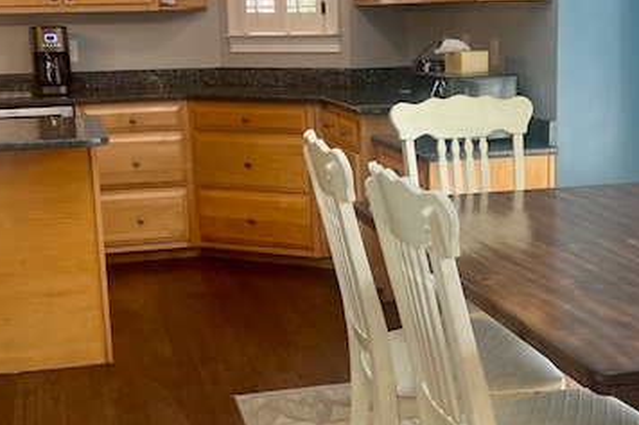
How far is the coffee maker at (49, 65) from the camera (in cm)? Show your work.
Endpoints: (50, 26), (53, 96)
Physical span ≈ 39.7 cm
Span in the image = √((53 − 50)² + (96 − 26)²) = 70 px
Focal length ≈ 1050 px
Distance from the camera = focal length × physical span ÷ span in the image = 1050 × 39.7 ÷ 70 = 595.5 cm
